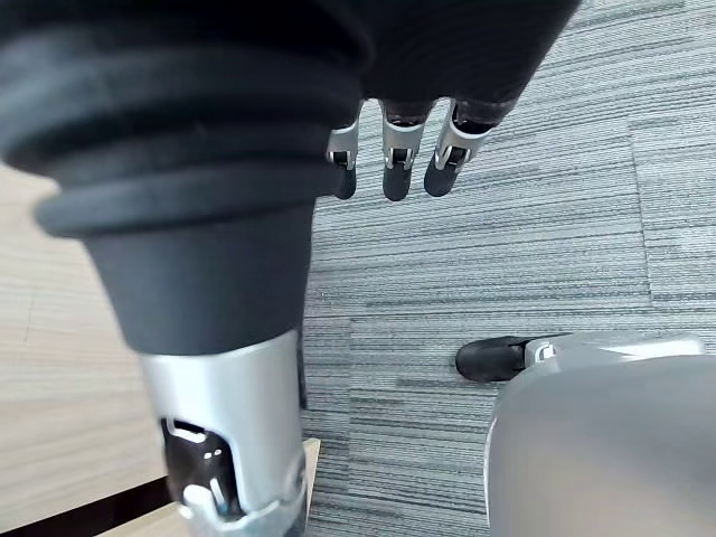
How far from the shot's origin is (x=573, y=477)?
7.00 inches

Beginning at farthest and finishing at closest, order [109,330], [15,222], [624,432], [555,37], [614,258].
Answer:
1. [614,258]
2. [109,330]
3. [15,222]
4. [624,432]
5. [555,37]

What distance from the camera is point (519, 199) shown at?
57.3 centimetres

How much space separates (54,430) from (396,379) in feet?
1.504

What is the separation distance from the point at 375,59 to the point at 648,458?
0.220 meters

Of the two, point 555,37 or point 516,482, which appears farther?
point 516,482

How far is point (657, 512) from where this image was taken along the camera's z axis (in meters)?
0.157

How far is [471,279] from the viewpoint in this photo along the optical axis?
0.578 metres

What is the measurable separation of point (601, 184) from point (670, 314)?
218 mm

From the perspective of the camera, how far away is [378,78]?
7.0 centimetres

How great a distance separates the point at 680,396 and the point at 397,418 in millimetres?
455

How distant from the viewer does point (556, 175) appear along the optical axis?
0.558 meters

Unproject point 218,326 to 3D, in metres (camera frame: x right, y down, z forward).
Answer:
(-0.019, 0.007, 0.049)

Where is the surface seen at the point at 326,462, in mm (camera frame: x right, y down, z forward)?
(-40, 327, 603)

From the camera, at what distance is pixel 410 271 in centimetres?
62.1

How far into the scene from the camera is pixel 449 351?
568 mm

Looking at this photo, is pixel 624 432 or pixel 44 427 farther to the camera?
pixel 44 427

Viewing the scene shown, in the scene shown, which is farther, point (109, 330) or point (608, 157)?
point (608, 157)

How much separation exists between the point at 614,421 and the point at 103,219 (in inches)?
9.18

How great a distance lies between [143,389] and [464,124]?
37.4 cm

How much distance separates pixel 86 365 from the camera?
296mm

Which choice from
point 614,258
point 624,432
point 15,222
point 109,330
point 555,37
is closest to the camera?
point 555,37

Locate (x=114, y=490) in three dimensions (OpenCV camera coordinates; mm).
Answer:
(-220, 198, 313)
